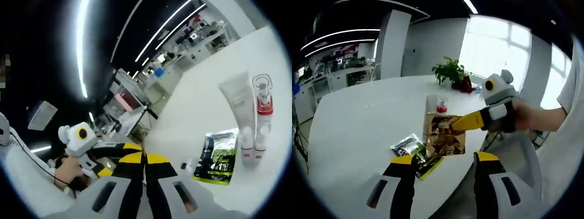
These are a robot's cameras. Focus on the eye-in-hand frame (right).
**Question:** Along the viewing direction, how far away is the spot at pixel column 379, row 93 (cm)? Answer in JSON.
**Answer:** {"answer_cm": 63.9}

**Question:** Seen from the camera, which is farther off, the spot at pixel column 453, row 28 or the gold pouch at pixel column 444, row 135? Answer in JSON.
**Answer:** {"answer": "spot at pixel column 453, row 28"}

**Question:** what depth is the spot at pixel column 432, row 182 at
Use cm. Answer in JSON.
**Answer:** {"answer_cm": 22.1}

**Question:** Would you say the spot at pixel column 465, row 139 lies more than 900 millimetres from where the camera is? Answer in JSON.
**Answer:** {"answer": false}

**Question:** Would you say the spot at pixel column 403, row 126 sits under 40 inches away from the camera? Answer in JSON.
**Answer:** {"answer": true}

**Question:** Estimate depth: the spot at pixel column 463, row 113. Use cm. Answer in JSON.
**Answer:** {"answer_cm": 62.9}

